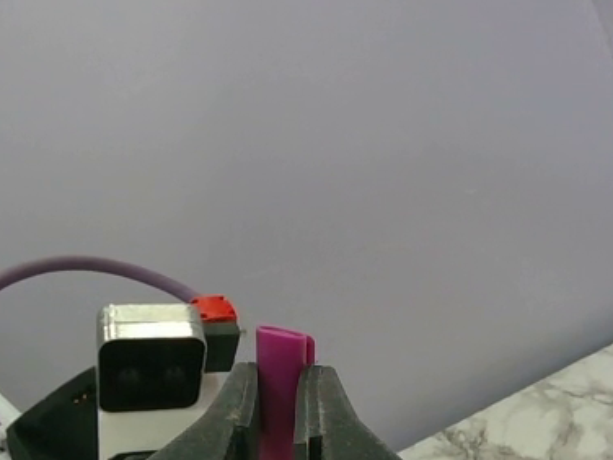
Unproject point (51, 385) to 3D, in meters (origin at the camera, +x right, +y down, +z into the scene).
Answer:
(-0.287, 0.175, 0.708)

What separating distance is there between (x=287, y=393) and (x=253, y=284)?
2.025ft

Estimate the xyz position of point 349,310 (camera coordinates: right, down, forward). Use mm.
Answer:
(52, 98, 768)

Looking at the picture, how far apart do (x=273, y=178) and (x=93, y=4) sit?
0.26 metres

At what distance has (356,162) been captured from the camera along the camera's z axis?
75.9 cm

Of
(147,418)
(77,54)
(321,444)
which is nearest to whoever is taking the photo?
(321,444)

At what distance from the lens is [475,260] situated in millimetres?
796

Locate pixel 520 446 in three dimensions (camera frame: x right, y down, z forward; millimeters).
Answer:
(233, 234, 673)

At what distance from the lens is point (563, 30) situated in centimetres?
80.1

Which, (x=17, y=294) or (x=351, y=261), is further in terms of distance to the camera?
(x=351, y=261)

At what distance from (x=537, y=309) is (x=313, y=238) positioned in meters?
0.31

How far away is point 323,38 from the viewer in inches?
29.24

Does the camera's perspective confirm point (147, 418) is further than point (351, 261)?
No

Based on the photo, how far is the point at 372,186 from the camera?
2.508 ft

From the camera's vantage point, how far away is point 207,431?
0.10 m

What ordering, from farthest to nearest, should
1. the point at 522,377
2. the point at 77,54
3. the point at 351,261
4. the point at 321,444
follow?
the point at 522,377 > the point at 351,261 > the point at 77,54 > the point at 321,444

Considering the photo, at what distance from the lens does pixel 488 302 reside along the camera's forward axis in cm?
80.4

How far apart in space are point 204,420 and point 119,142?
64.1cm

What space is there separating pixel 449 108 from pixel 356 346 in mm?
305

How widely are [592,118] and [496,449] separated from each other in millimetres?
430

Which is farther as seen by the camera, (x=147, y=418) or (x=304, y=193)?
(x=304, y=193)

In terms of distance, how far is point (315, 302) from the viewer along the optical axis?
759 millimetres

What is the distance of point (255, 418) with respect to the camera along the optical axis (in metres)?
0.10
